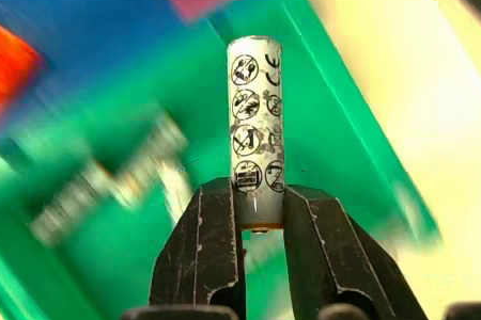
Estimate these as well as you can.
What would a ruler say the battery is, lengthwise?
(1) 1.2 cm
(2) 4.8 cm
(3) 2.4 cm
(2)
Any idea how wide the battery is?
1.3 cm.
